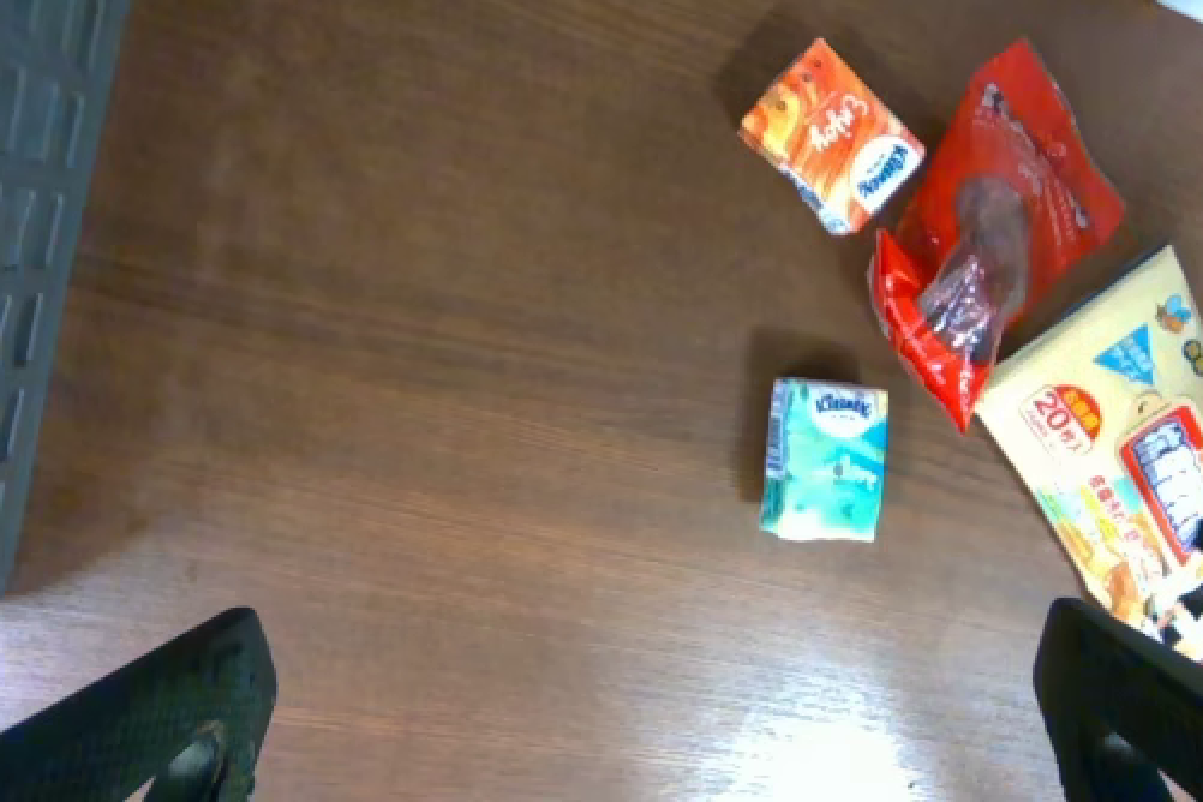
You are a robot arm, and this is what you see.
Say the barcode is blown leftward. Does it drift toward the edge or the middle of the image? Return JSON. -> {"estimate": "the middle"}
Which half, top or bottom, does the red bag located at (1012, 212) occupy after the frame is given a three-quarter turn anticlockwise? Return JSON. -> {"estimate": "bottom"}
